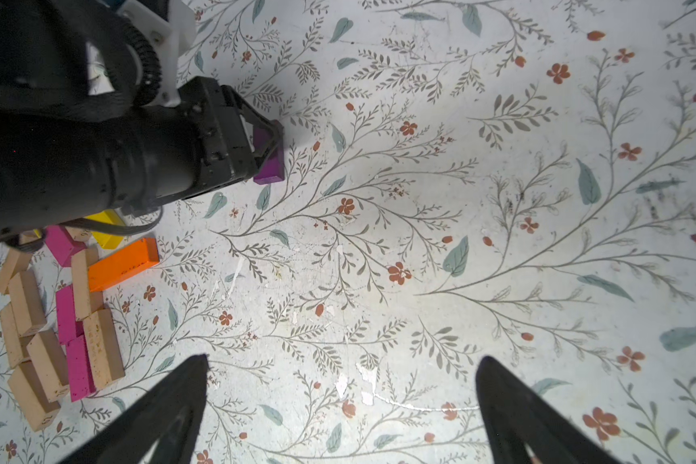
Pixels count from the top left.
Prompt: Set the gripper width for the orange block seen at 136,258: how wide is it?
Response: 3.3cm

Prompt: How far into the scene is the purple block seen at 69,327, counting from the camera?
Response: 31.5cm

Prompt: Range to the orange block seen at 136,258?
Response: 30.5cm

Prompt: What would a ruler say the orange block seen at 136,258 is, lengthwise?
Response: 9.2cm

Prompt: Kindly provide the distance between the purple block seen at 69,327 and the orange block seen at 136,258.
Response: 11.6cm

